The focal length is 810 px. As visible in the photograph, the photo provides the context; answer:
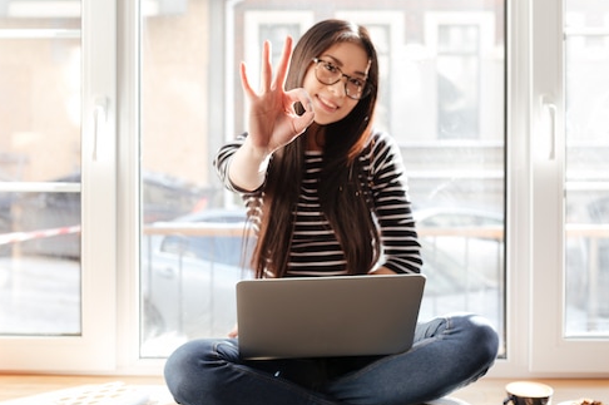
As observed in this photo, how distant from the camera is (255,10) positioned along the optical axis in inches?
89.5

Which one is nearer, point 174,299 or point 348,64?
point 348,64

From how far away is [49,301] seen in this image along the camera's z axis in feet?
7.36

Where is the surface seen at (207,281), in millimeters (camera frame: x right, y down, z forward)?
(-277, 225, 2318)

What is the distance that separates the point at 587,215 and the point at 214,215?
1.03 m

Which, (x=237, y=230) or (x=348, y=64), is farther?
(x=237, y=230)

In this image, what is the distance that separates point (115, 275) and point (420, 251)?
82cm

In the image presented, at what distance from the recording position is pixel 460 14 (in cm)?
224

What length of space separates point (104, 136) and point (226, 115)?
348 mm

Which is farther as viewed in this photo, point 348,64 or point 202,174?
point 202,174

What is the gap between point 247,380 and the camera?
171 cm

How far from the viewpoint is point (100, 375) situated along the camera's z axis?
2.20 meters

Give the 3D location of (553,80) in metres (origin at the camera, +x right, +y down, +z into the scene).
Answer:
(0.66, -0.32, 2.16)

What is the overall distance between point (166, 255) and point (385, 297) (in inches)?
32.9

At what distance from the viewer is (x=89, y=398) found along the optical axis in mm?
1931

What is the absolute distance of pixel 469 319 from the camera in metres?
1.83

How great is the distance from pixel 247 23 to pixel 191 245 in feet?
2.12

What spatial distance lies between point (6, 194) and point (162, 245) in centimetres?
45

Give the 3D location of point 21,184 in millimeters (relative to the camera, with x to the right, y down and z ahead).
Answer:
(-779, -48, 2227)

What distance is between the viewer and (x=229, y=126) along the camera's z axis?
2306 mm

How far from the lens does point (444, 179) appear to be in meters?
2.29
